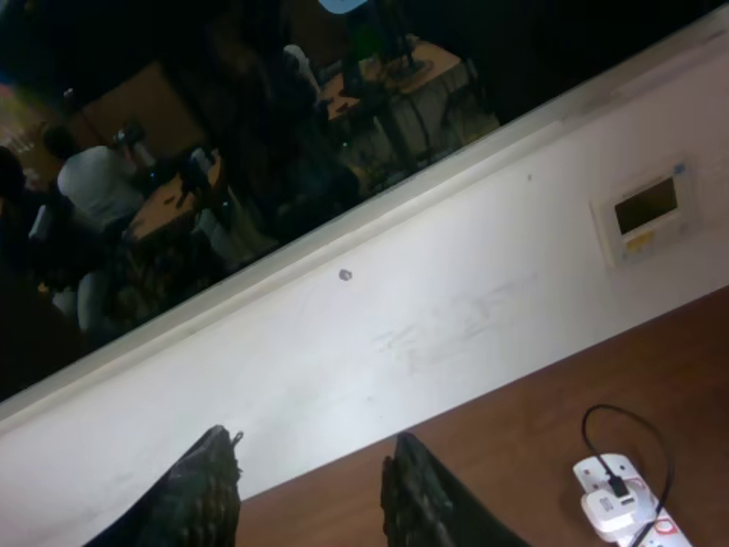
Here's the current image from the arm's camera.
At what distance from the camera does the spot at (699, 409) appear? From where the picture was taken, the spot at (699, 409) is about 697 mm away.
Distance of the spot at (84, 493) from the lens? The spot at (84, 493) lies at roughly 825 mm from the camera.
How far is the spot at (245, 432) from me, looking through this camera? The depth of the spot at (245, 432) is 815 mm.
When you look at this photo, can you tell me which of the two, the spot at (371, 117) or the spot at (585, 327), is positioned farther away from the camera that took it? For the spot at (371, 117) versus the spot at (585, 327), the deeper object is the spot at (585, 327).
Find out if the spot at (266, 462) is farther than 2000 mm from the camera No
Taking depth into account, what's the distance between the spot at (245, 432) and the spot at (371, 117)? Taking depth into account, the spot at (245, 432) and the spot at (371, 117) are 542 mm apart.
